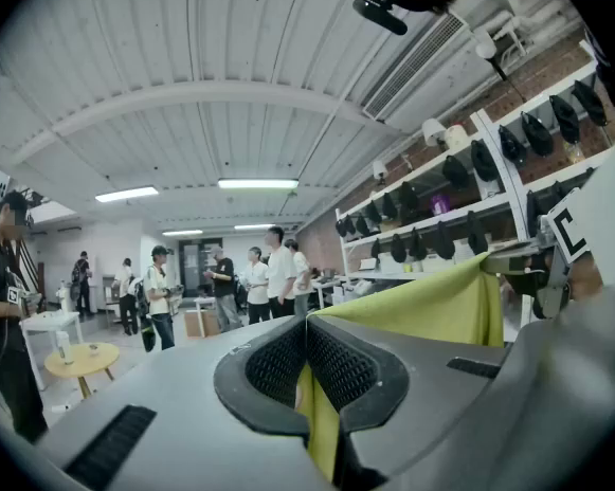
camera range to the spot at (x=175, y=304): 13.4 feet
camera range to the spot at (x=179, y=222): 12.9 feet
camera range to the spot at (x=409, y=124): 4.3 feet
camera range to the spot at (x=177, y=155): 5.4 feet
camera range to the spot at (x=320, y=218): 14.4 feet
